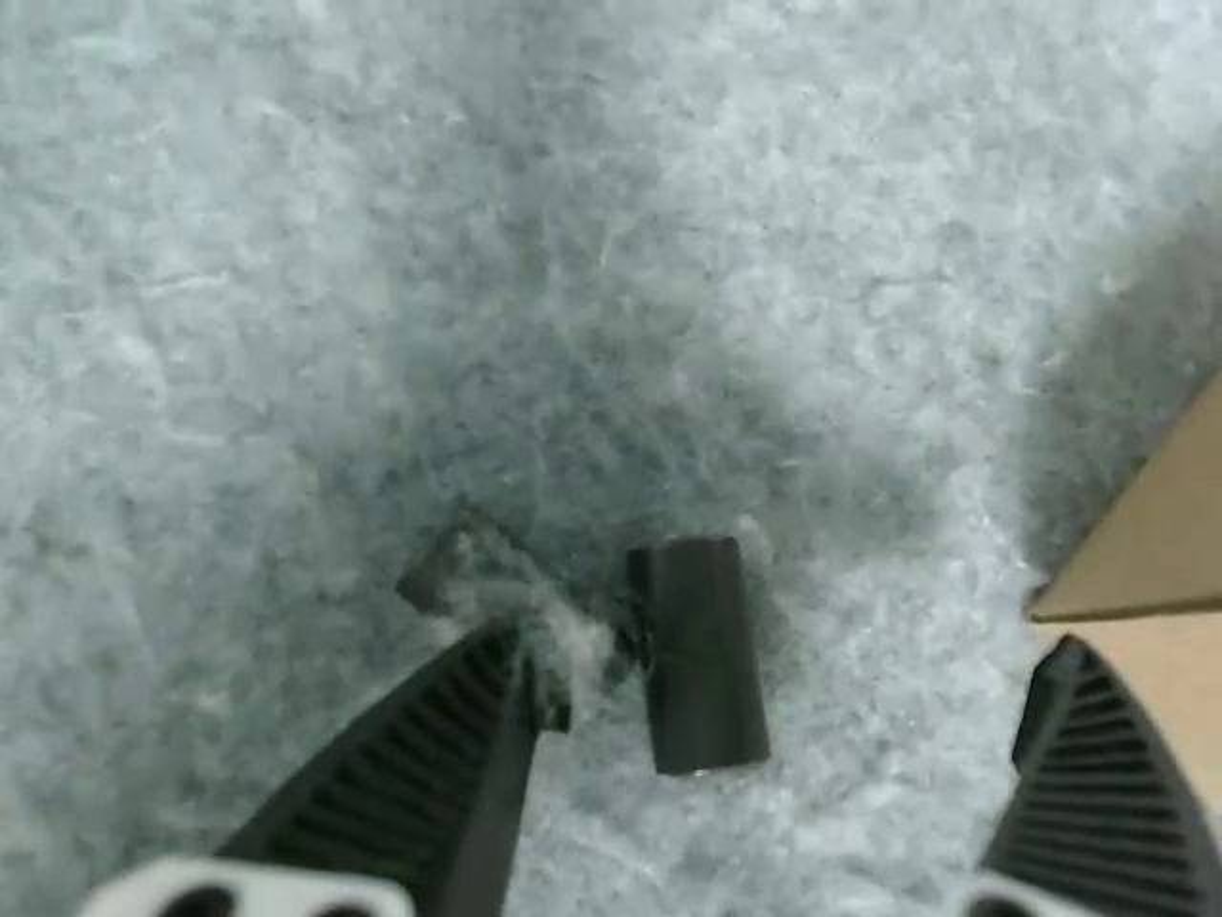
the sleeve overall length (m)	0.03
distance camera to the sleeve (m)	0.12
